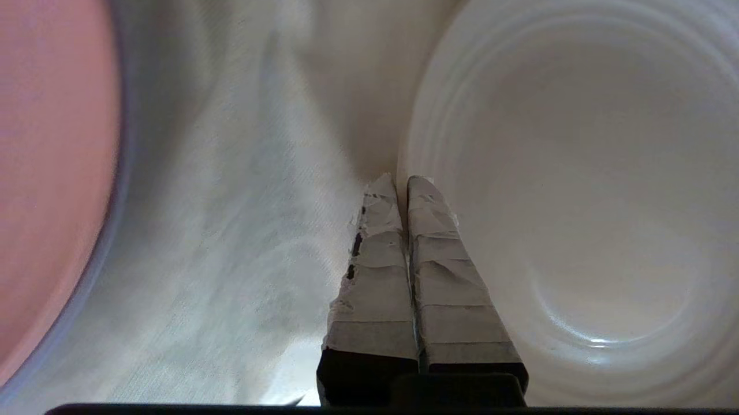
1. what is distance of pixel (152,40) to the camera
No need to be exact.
10 cm.
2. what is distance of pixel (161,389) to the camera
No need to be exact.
12 cm.
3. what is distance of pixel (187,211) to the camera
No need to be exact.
11 cm.
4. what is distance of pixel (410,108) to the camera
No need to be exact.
14 cm.
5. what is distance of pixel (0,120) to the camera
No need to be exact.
9 cm.
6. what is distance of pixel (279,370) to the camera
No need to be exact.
15 cm.
